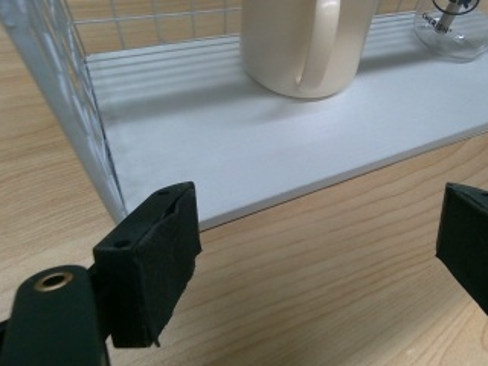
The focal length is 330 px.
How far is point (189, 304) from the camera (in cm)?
15.3
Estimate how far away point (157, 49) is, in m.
0.238
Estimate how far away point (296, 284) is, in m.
0.166
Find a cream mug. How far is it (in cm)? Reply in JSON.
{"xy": [298, 22], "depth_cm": 17.7}
